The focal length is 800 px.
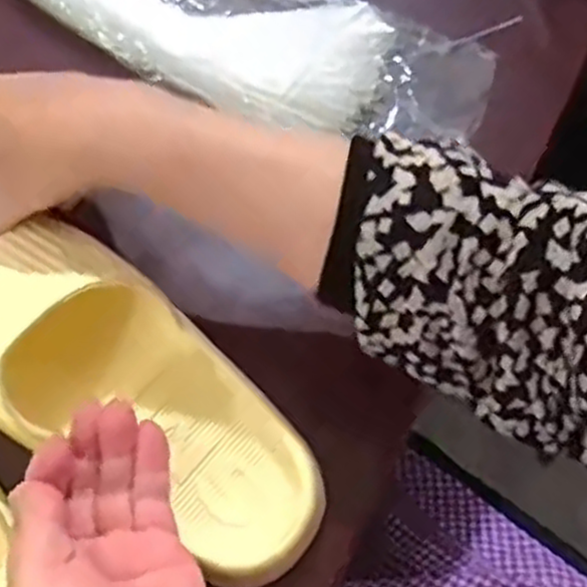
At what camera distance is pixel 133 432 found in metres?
0.353

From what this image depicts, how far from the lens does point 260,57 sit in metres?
0.491

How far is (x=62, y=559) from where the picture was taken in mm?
310

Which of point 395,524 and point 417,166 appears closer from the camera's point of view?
point 417,166

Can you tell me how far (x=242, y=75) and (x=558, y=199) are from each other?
238mm

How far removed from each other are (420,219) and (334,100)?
173 mm

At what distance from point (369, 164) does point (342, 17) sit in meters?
0.194

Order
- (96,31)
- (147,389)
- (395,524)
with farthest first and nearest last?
(395,524) → (96,31) → (147,389)

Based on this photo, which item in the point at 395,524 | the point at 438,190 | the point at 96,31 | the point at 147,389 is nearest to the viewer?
the point at 438,190

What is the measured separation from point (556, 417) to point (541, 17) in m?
0.315

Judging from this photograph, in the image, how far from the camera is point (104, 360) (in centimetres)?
40.0

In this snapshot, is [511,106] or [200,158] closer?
[200,158]

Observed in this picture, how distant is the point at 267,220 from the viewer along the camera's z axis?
35.9cm

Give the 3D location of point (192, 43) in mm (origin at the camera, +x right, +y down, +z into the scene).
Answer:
(-63, -154, 496)

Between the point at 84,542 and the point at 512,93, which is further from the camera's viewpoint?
the point at 512,93

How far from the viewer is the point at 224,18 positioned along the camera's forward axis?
0.502 meters

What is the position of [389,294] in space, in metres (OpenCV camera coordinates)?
(0.040, 0.000, 0.337)

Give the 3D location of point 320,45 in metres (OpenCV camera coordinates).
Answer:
(0.017, -0.151, 0.489)

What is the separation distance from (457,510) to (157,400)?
31.8cm

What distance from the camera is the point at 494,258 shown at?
32.8cm

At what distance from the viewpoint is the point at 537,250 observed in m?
0.318

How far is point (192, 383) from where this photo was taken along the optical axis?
40.4 centimetres

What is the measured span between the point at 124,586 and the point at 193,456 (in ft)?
0.285
